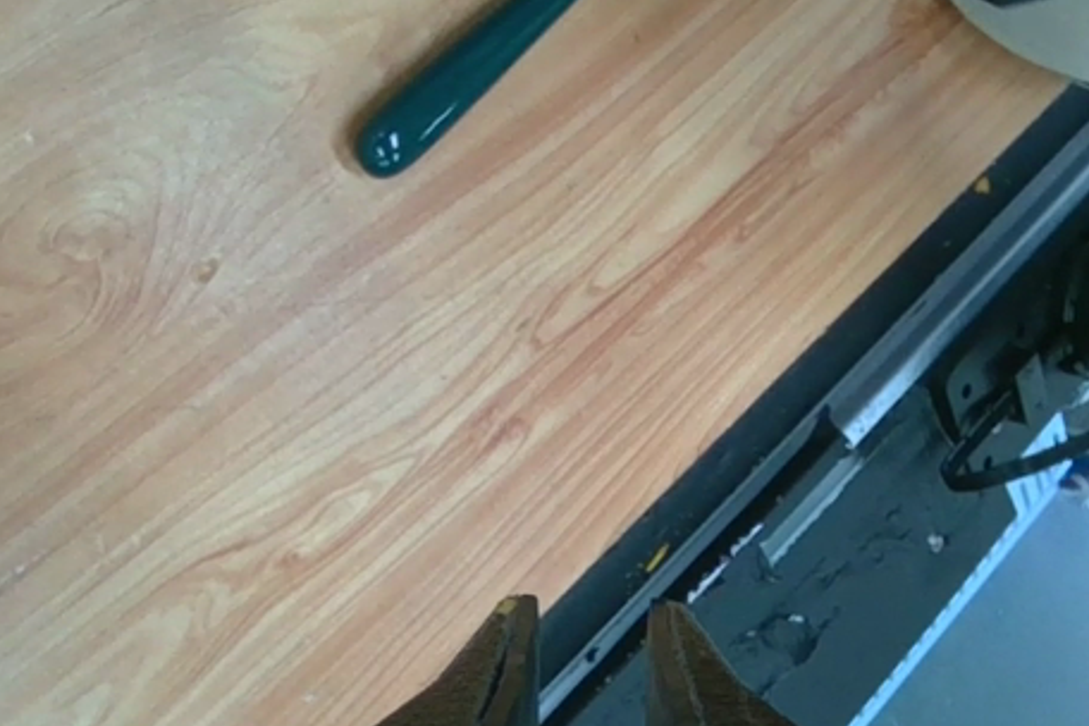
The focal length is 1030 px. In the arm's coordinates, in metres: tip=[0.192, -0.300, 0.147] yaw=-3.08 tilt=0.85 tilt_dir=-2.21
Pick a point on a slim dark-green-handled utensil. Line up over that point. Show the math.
Slim dark-green-handled utensil: pixel (445, 89)
Going straight down, the gripper lands at: (264, 443)
Error right in the image ≈ 0.047 m
Error up in the image ≈ 0.086 m
Image right, in the arm's axes = (cos(yaw), sin(yaw)) = (cos(-3.08), sin(-3.08)) = (-0.998, -0.062)
Image up, in the arm's axes = (-sin(yaw), cos(yaw)) = (0.062, -0.998)
Move = error right × image right + error up × image up = 0.047 × (-0.998, -0.062) + 0.086 × (0.062, -0.998) = (-0.042, -0.089) m
Goal = tip + move = (0.192, -0.300) + (-0.042, -0.089) = (0.150, -0.389) m
Length of the move = √((-0.042)² + (-0.089)²) = 0.098 m
Lined up before moving (within 0.02 m)? 0.098 ≥ 0.02, so no
